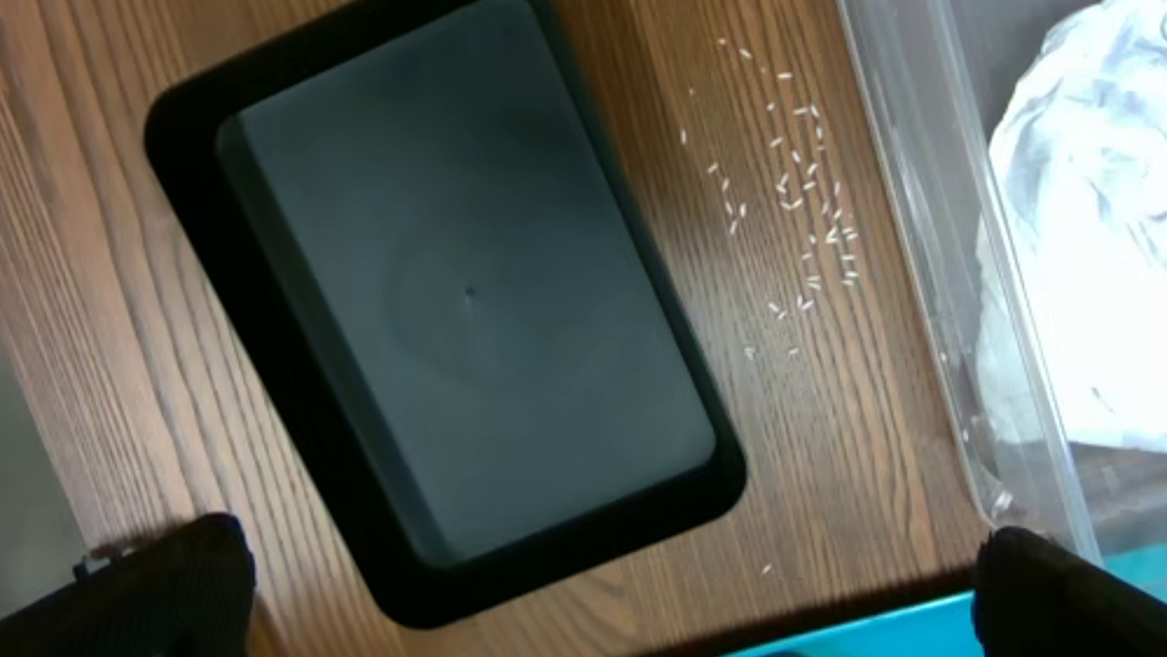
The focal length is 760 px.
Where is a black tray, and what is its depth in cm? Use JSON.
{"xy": [384, 162], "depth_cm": 36.4}
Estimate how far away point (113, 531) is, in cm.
39.7
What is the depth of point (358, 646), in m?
0.41
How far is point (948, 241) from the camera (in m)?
0.36
